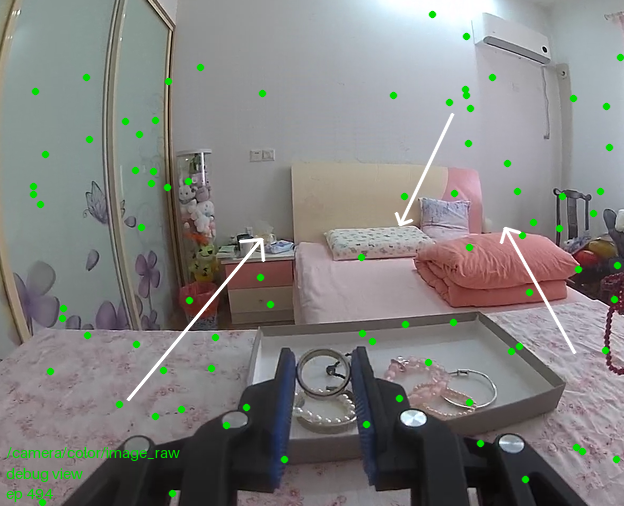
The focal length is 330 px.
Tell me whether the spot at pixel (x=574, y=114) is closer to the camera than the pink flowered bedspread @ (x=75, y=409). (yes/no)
No
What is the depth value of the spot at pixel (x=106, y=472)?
49 millimetres
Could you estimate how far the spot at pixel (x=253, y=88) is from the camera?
2107 millimetres
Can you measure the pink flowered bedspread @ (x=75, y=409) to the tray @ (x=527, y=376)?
536 millimetres
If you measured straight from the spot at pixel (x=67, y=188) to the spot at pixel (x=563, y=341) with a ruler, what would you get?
1555 millimetres
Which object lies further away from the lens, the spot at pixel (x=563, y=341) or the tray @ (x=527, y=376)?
The spot at pixel (x=563, y=341)
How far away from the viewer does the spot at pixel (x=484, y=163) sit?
2368 millimetres
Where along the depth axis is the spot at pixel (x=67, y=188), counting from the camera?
1012 millimetres
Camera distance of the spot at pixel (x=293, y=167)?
2209 millimetres
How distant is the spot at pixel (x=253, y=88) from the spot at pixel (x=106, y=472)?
2429 millimetres
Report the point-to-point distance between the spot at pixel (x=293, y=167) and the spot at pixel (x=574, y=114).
2706 millimetres
